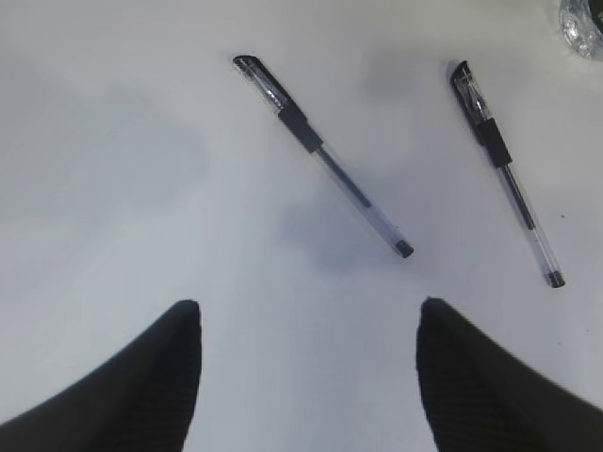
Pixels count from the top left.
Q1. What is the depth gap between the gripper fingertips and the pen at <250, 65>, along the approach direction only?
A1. approximately 6.8in

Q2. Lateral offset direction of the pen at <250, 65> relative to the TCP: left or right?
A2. left

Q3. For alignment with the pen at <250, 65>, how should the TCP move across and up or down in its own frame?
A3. left by 1.3in, up by 2.2in

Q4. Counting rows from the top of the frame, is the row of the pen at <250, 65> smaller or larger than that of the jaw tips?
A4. smaller

